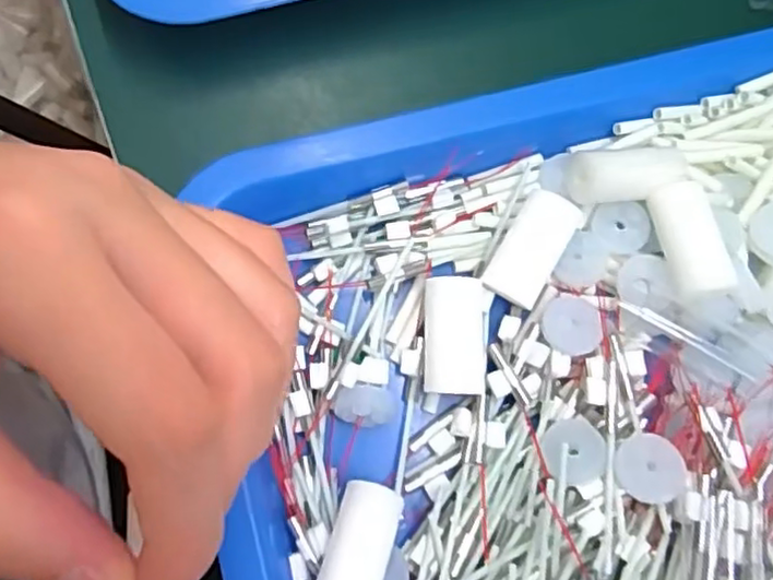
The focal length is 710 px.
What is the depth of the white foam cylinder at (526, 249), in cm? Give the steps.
Edge pixels: (563, 196), (503, 297)
Physical size ≈ 4.2 cm
Size in pixels = √((563 - 503)² + (297 - 196)²) = 117 px
Distance from the camera = focal length × physical size / size in pixels = 710 × 4.2 / 117 = 25.5 cm
